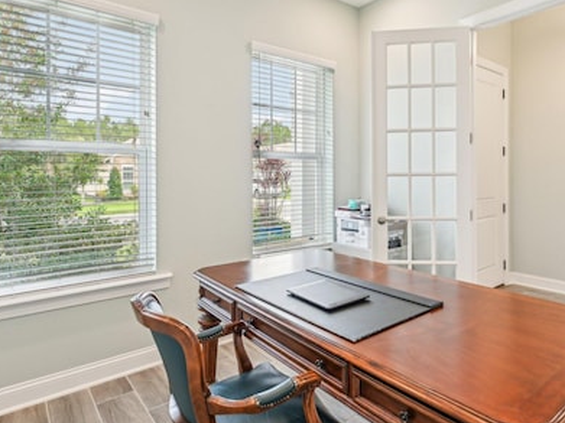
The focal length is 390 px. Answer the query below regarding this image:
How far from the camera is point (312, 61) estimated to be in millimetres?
3448

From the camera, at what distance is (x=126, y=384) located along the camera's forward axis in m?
2.66

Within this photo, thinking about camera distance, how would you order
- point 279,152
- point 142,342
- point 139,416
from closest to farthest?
point 139,416 → point 142,342 → point 279,152

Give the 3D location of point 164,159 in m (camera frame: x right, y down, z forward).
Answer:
(-0.80, -0.37, 2.82)

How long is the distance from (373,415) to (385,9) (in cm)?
359

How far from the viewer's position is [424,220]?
2.96 meters

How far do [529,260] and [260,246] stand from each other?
3.00 m

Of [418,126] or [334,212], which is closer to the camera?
[418,126]

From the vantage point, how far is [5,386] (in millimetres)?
2439

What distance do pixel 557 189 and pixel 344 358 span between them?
389 cm

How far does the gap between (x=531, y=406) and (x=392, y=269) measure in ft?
3.83

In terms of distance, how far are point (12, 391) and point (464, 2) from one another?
3.93m

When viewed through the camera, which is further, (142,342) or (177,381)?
(142,342)

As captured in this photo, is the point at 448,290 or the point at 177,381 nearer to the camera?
the point at 177,381

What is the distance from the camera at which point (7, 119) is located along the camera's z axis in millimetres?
2347

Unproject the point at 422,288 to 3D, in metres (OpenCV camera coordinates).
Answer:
(0.61, 0.32, 1.62)

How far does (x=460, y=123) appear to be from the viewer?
2771 millimetres

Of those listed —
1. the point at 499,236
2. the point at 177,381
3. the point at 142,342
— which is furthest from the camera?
the point at 499,236

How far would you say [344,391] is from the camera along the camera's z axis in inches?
43.4

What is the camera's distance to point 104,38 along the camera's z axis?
101 inches

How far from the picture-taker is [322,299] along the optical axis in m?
1.46

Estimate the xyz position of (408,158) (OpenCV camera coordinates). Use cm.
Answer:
(103, -43, 299)

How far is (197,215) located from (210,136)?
60cm
